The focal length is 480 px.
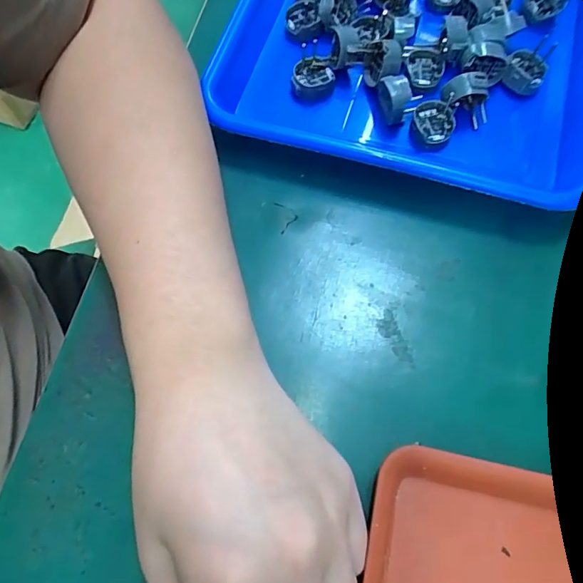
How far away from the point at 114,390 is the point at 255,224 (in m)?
0.128

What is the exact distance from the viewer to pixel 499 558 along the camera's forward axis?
22.3cm

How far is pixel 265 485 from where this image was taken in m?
0.173

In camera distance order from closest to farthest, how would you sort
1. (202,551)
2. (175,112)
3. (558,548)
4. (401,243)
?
(202,551) → (558,548) → (175,112) → (401,243)

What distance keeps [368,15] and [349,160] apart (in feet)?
0.425

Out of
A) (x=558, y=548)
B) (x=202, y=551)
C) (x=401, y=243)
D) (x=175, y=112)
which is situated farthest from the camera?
(x=401, y=243)

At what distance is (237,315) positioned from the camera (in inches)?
8.58

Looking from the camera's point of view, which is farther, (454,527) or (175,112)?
(175,112)

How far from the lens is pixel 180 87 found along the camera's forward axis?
26.7 centimetres

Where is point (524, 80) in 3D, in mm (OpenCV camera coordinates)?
(158, -143, 322)

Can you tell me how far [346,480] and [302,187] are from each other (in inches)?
7.02

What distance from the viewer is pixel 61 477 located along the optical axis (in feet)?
0.789

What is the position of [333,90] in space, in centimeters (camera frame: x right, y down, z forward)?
(2.8, -13.6, 32.3)

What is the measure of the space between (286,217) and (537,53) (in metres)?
0.205

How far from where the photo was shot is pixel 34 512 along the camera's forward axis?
234 millimetres

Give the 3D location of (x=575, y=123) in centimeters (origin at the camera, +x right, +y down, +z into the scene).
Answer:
(19.7, -11.6, 33.0)

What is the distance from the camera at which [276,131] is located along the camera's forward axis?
286 mm

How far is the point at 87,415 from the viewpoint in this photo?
0.251m

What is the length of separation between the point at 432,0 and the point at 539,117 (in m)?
0.123

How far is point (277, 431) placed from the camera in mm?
195

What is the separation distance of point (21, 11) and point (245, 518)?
0.795 ft

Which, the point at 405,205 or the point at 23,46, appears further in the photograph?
the point at 405,205

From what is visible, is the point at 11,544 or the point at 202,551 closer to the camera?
the point at 202,551
